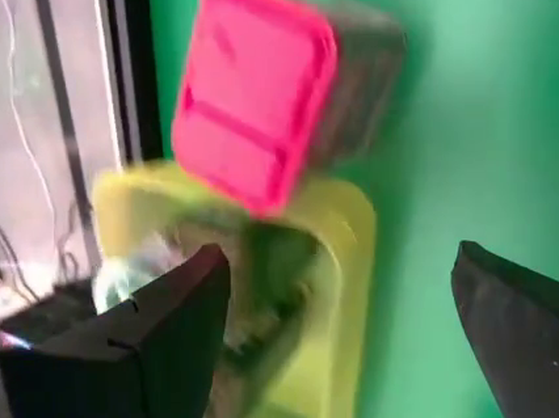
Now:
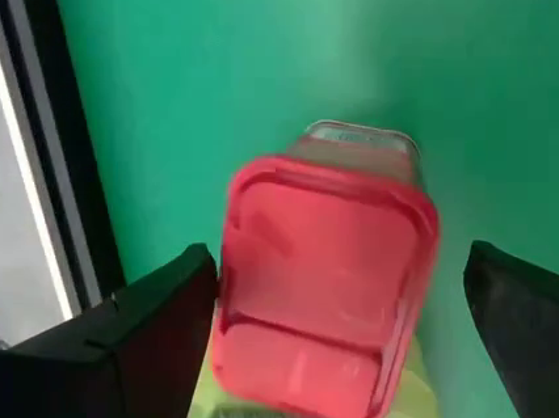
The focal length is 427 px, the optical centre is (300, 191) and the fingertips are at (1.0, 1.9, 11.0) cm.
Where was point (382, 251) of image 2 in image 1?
[293, 66]
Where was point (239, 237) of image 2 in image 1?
[203, 41]
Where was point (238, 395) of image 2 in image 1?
[185, 164]
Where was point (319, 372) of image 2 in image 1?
[240, 156]
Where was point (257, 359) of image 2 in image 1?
[203, 140]
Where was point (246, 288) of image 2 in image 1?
[201, 82]
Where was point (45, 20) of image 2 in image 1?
out of view
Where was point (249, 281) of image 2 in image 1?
[205, 76]
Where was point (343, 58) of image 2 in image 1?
out of view
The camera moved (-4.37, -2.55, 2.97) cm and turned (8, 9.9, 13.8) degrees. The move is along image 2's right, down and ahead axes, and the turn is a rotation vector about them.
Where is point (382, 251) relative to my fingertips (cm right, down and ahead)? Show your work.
Same point in image 1: (293, 66)
Lens distortion: small
Corrected for the turn = (293, 66) rotated by (-8, -9.9, -13.8) degrees = (198, 140)
Shift in x = 198 - 382 = -184 px
Pixels from centre = 198 - 300 = -102 px
Depth = (focal length * move right - pixels from centre * move ahead) / shift = (427 * (-4.37) - (-102) * 2.97) / (-184) = (-1865.99 - (-302.94)) / (-184) = -1563.05 / (-184) = 8.5 cm
Right of the camera = (x - centre x) * depth / focal length = (382 - 300) * 8.5 / 427 = 1.6 cm
Down from the camera = (y - centre y) * depth / focal length = (251 - 191) * 8.5 / 427 = 1.2 cm
From the fingertips = (right, down, depth) - fingertips = (1.6, 1.2, 8.5) - (1.0, 1.9, 11.0) = (0.6, -0.7, -2.5) cm
Between the fingers? maybe
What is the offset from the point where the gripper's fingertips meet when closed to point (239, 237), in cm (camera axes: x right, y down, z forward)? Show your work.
Same point in image 1: (203, 41)
Lens distortion: small
Corrected for the turn = (203, 41) rotated by (-8, -9.9, -13.8) degrees = (99, 134)
Shift in x = 99 - 239 = -140 px
Pixels from centre = 99 - 300 = -201 px
Depth = (focal length * move right - pixels from centre * move ahead) / shift = (427 * (-4.37) - (-201) * 2.97) / (-140) = (-1865.99 - (-596.97)) / (-140) = -1269.02 / (-140) = 9.1 cm
Right of the camera = (x - centre x) * depth / focal length = (239 - 300) * 9.1 / 427 = -1.3 cm
Down from the camera = (y - centre y) * depth / focal length = (237 - 191) * 9.1 / 427 = 1.0 cm
From the fingertips = (right, down, depth) - fingertips = (-1.3, 1.0, 9.1) - (1.0, 1.9, 11.0) = (-2.3, -0.9, -1.9) cm
Between the fingers? maybe
